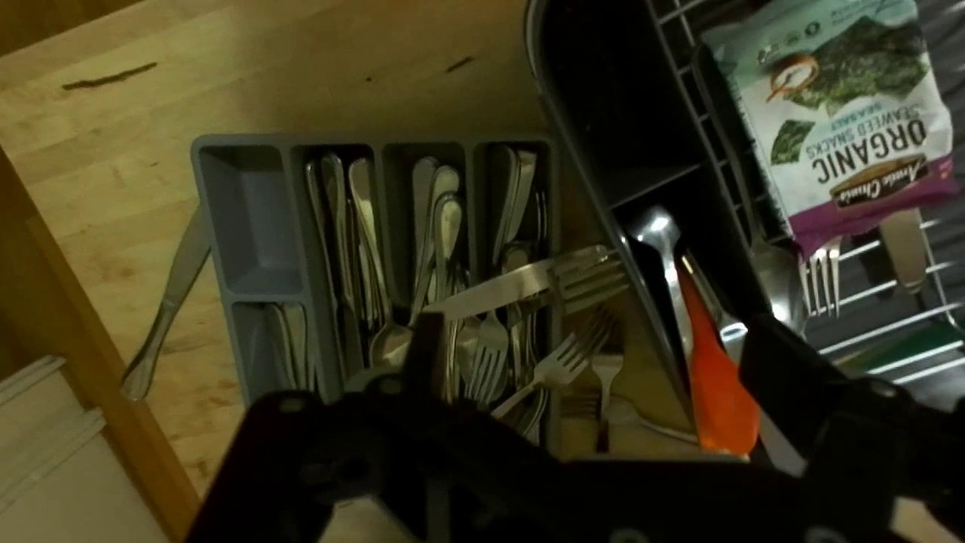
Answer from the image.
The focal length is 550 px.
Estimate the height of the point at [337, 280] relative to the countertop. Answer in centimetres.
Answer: Approximately 1.8 cm
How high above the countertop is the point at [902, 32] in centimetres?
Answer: Approximately 9.9 cm
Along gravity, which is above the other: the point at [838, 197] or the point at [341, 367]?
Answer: The point at [838, 197]
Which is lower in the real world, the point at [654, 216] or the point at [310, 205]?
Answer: The point at [310, 205]
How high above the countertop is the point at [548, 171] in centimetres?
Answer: Approximately 1.8 cm
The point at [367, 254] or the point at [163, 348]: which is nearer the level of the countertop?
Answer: The point at [163, 348]
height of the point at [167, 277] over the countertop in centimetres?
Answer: Approximately 0.0 cm
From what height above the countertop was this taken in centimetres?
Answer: Approximately 40.5 cm
